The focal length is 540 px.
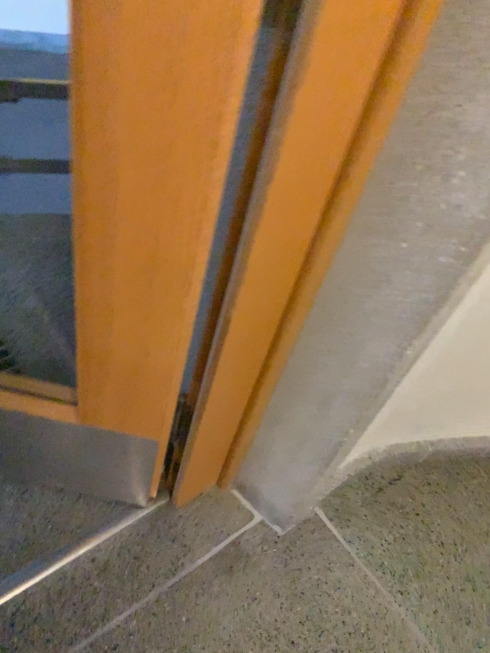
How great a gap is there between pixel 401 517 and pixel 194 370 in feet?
2.53

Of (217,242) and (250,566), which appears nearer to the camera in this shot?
(217,242)

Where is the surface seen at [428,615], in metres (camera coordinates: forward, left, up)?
(1.26, -0.43, -0.68)

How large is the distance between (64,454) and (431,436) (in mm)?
941

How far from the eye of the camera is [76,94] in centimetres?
55

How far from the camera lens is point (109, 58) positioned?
523 mm

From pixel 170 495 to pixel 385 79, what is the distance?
1.00 meters

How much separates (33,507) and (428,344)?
0.93m

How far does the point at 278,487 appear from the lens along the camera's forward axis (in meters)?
1.22

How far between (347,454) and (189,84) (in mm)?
749

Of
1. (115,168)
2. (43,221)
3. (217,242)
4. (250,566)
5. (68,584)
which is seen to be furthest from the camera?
(43,221)

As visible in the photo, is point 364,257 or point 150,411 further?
point 150,411

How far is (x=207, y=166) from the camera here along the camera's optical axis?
0.61m

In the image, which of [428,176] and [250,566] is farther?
[250,566]

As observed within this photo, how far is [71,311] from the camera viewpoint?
1.56 metres

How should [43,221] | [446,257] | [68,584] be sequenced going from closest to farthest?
1. [446,257]
2. [68,584]
3. [43,221]

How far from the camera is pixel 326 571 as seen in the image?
127 centimetres

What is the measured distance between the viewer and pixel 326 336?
0.89 m

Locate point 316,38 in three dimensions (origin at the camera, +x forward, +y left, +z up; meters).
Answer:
(0.53, -0.07, 0.28)

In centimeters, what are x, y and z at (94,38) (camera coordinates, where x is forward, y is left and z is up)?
(52, 14, 27)

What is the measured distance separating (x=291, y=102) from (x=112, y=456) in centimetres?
82

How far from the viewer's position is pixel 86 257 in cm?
73

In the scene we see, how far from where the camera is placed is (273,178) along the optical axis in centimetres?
63
